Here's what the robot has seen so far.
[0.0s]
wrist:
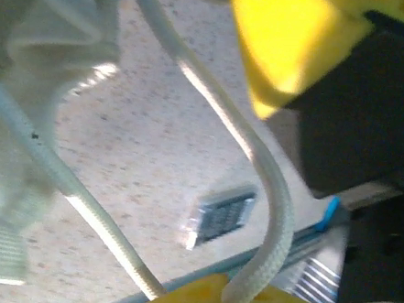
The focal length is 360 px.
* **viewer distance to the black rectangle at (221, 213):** 352 millimetres
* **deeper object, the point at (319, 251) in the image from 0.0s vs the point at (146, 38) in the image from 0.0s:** the point at (319, 251) in the image from 0.0s
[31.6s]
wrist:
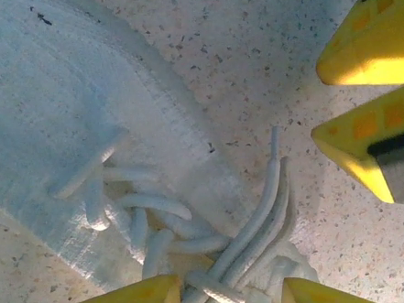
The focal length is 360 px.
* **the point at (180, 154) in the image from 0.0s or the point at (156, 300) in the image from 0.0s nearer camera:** the point at (156, 300) in the image from 0.0s
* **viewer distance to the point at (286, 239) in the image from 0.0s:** 76 millimetres
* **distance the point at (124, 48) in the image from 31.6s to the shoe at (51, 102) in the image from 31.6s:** 34 millimetres
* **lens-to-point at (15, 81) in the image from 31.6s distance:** 133 millimetres
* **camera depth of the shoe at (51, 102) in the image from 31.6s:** 136 millimetres
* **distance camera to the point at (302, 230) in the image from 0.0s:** 650 millimetres
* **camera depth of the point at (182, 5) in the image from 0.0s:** 216 millimetres
